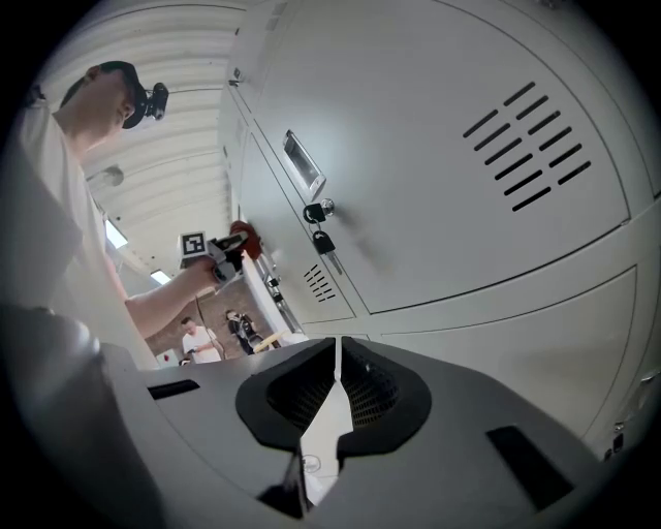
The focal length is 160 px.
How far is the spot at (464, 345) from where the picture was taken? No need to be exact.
11 centimetres
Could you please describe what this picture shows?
A fisheye view past a gripper shows pale metal lockers with keys hanging from a lock, a person in a cap holding a device with a black-and-white marker, and other people in the background.
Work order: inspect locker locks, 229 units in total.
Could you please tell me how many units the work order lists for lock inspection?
229 units
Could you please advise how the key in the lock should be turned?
Grip its head and turn gently.
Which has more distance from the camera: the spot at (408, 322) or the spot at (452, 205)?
the spot at (408, 322)
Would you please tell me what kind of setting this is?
It is an indoor space with a ribbed white ceiling and a bank of metal lockers.
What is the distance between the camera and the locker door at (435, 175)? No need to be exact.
9 centimetres
